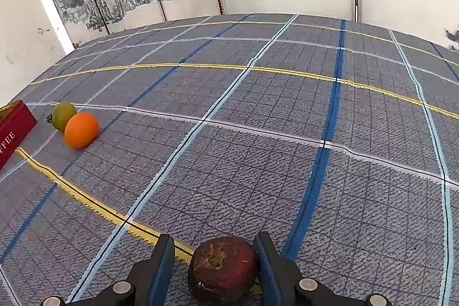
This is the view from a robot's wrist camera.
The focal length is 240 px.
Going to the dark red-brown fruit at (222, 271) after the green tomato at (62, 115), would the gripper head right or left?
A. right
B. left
A

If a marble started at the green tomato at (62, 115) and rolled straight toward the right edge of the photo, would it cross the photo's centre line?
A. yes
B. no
A

